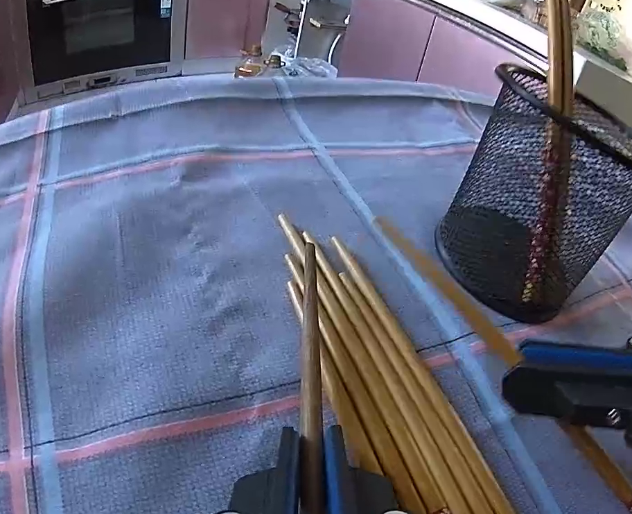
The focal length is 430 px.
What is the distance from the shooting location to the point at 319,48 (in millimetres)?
1578

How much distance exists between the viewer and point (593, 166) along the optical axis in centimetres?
12.9

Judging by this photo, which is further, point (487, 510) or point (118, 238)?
point (118, 238)

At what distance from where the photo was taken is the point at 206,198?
0.653 feet

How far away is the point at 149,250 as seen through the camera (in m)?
0.167

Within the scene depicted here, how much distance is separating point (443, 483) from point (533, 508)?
42 millimetres

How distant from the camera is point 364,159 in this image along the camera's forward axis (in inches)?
9.96

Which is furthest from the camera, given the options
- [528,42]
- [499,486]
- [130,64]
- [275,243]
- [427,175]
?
[130,64]

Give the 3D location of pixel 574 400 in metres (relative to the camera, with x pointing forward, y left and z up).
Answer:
(0.099, -0.074, -0.037)

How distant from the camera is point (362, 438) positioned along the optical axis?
12.3cm

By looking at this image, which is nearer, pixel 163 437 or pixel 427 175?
pixel 163 437

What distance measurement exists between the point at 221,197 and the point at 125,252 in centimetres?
5.6

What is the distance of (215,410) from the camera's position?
0.124 m

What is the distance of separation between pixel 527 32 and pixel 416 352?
788 millimetres

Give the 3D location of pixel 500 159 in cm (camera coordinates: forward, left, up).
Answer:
(16.0, -7.5, 4.2)

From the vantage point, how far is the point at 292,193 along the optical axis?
0.214 m

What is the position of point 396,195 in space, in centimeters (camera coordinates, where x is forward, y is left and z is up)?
(23.2, -4.4, 3.5)

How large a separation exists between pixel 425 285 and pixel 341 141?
0.120 meters

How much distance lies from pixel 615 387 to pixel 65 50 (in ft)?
7.927

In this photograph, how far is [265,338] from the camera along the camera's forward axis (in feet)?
0.484

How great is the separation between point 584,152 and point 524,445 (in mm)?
110

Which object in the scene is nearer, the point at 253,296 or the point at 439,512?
the point at 439,512

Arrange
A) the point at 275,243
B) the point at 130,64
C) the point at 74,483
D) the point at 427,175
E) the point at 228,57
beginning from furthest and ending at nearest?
1. the point at 228,57
2. the point at 130,64
3. the point at 427,175
4. the point at 275,243
5. the point at 74,483
